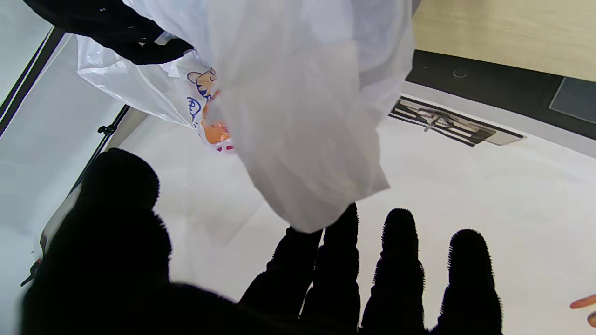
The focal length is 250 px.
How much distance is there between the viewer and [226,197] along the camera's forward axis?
484 millimetres

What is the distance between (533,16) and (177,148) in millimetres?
649

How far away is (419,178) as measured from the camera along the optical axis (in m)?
0.343

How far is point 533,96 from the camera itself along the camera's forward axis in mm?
322

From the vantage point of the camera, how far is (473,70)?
1.178 ft

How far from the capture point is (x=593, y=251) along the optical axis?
254 mm

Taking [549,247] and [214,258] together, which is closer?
[549,247]

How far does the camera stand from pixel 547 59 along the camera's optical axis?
11.46 inches

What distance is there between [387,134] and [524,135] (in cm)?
16.2

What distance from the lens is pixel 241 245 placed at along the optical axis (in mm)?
428

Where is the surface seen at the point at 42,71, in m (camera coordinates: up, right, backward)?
(0.274, -0.716, -0.690)

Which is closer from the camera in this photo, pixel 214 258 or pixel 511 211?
pixel 511 211

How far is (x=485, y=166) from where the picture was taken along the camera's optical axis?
31.6cm

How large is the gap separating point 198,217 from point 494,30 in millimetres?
539

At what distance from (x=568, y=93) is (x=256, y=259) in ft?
1.570

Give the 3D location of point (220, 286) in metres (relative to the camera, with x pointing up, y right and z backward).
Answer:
(-0.190, -0.132, -0.415)

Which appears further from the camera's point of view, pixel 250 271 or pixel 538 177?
pixel 250 271

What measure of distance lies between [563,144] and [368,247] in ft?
0.857

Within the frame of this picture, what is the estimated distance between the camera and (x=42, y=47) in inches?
26.37

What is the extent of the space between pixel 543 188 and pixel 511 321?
15.2 cm

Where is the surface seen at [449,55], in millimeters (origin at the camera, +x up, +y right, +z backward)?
(172, 221, -378)
